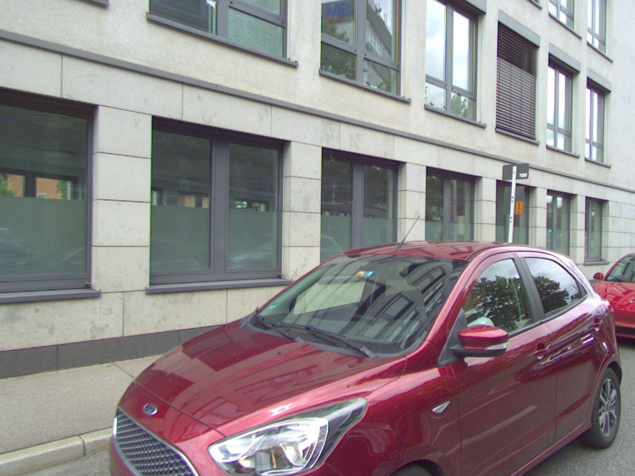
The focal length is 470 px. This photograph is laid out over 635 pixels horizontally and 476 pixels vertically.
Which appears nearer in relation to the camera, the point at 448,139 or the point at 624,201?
the point at 448,139

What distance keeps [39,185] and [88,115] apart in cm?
93

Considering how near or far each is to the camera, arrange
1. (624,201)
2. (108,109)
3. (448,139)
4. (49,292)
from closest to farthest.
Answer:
(49,292), (108,109), (448,139), (624,201)

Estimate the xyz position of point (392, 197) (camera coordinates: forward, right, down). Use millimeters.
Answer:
(9019, 1419, -751)

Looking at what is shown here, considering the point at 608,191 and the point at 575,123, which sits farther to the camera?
the point at 608,191

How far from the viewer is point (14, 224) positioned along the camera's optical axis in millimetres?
4905

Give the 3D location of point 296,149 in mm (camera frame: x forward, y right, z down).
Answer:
(7010, -319, -1253)

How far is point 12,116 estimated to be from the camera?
21.2 feet

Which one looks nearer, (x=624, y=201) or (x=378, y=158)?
(x=378, y=158)

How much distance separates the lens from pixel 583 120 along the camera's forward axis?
1415cm

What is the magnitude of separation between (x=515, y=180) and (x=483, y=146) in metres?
0.99

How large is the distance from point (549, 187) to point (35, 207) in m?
12.0

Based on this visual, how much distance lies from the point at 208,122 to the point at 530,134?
945cm

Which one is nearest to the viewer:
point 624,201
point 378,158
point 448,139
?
point 378,158

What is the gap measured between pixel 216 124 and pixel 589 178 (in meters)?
12.7

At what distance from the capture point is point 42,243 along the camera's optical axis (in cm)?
505

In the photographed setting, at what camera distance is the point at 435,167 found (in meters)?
9.61

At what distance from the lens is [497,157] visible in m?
10.9

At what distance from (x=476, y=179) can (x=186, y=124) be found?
6.94m

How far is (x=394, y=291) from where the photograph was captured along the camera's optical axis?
390 centimetres

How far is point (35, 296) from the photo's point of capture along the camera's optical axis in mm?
4772

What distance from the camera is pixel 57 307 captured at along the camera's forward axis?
4935mm

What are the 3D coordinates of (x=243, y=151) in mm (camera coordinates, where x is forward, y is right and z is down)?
(8971, -1406, -1582)
